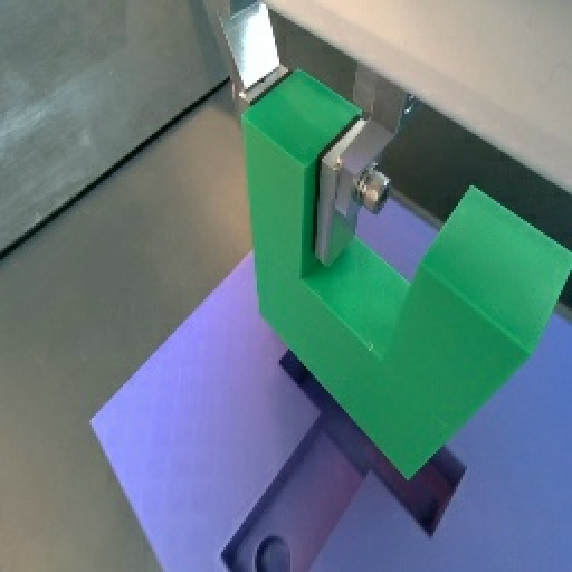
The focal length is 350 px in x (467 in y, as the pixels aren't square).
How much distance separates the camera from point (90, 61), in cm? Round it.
The camera is 39 cm from point (90, 61).
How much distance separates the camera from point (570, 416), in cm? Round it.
The camera is 18 cm from point (570, 416).
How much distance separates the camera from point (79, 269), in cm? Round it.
The camera is 34 cm from point (79, 269).
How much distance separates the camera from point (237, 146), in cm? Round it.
The camera is 40 cm from point (237, 146).
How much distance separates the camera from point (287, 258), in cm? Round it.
The camera is 15 cm from point (287, 258).
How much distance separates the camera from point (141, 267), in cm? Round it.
The camera is 33 cm from point (141, 267).
